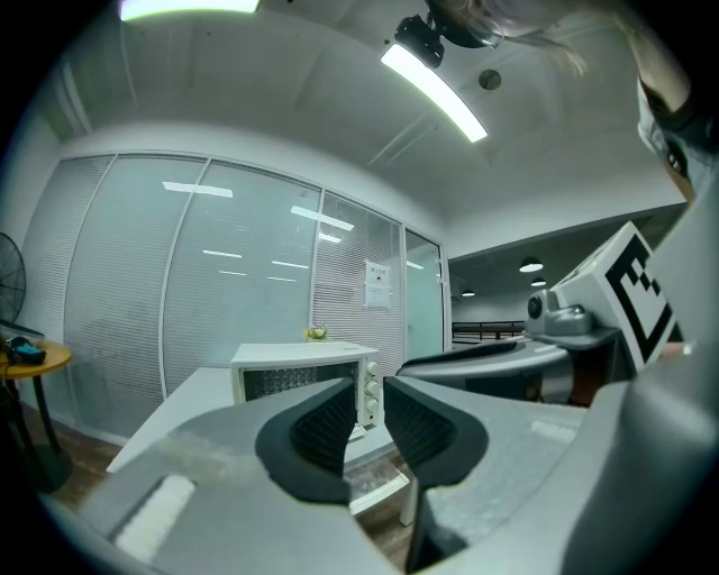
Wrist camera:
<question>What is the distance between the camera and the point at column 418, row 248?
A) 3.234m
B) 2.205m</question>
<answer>B)</answer>
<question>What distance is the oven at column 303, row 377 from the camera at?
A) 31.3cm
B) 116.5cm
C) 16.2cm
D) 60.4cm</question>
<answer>D)</answer>
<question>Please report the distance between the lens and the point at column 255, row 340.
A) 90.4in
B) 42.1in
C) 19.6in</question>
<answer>B)</answer>
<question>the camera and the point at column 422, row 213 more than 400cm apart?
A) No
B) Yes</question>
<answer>A)</answer>
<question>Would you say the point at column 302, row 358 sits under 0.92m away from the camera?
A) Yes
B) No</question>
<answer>A)</answer>
